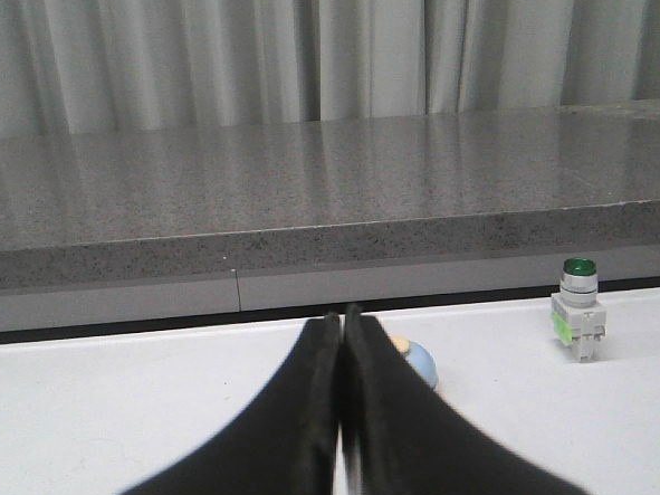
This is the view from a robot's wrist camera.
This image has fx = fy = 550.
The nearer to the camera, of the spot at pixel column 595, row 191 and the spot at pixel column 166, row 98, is the spot at pixel column 595, row 191.
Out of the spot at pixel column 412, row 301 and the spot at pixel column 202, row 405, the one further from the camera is the spot at pixel column 412, row 301.
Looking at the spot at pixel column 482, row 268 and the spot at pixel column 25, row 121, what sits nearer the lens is the spot at pixel column 482, row 268.
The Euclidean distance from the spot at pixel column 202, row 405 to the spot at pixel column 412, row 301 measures 24 centimetres.
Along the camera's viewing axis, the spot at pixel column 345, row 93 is 110 centimetres out.
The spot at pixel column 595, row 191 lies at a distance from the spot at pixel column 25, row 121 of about 106 centimetres.
